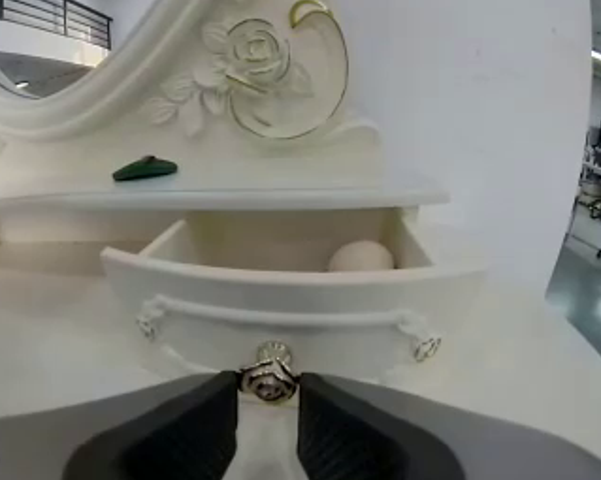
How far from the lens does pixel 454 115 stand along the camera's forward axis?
0.283m

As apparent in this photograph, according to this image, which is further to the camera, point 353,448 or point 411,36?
point 411,36

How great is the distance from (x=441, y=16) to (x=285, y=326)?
1.104 feet

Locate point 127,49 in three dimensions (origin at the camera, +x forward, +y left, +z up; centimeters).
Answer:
(21.6, 16.5, 18.8)

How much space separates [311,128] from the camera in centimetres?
26.5

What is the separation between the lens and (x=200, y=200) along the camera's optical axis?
16.0 centimetres

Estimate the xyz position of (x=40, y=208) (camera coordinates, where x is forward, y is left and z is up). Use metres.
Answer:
(0.167, 0.200, 0.025)

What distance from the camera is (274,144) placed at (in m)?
0.273

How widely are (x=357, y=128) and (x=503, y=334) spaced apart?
8.70 inches

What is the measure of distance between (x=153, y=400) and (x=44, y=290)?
247 millimetres

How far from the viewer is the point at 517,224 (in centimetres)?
33.6

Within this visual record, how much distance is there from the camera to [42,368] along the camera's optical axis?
142mm

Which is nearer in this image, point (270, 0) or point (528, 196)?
point (270, 0)

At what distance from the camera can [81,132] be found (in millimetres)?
256

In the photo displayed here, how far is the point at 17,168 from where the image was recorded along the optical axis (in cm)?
27.3

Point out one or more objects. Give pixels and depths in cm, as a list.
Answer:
- drawer (276, 281): 10.9 cm

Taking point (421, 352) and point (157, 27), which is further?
point (157, 27)

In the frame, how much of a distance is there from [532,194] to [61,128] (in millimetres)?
584
